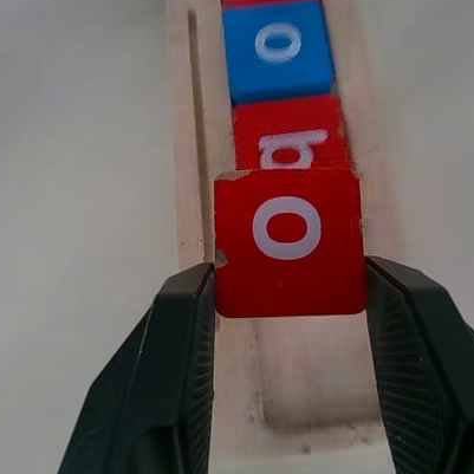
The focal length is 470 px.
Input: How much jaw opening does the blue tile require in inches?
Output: 1.2
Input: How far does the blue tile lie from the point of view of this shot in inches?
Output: 5.4
